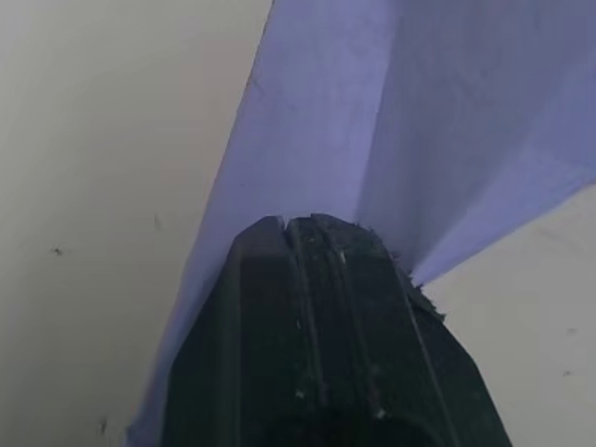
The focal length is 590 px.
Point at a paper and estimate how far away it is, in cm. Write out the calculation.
Position in the image: (425, 101)
Edge pixels: (242, 100), (554, 205)
Span in pixels = sqrt((554 - 242)^2 + (205 - 100)^2) = 329 px
Physical span: about 5.9 cm
Distance from the camera = focal length * physical span / span in pixels = 590 * 5.9 / 329 = 10.6 cm
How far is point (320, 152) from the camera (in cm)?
10.9
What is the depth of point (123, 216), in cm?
10.6
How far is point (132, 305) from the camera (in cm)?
9.9
